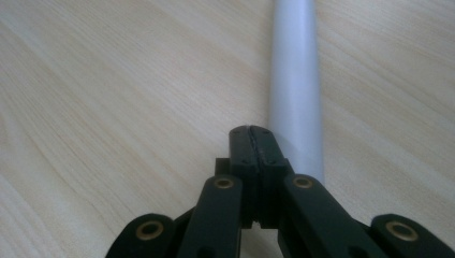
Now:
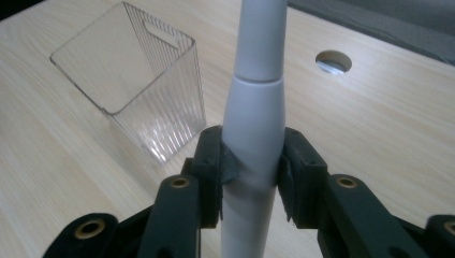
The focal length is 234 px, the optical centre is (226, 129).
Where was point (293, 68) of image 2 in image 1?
out of view
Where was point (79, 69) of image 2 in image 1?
out of view
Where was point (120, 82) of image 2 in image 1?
out of view
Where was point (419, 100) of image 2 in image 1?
out of view
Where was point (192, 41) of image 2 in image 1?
out of view
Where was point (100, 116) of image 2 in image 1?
out of view
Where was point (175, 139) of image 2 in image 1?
out of view
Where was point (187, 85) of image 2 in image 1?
out of view
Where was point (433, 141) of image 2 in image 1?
out of view
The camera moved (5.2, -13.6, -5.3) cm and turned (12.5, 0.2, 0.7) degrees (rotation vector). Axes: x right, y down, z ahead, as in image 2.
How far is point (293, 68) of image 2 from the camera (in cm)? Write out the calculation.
In image 1: out of view, so can't triangulate
Depth by eye ~ 33.2 cm
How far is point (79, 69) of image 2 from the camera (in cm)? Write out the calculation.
In image 1: out of view, so can't triangulate
Depth by eye ~ 23.3 cm
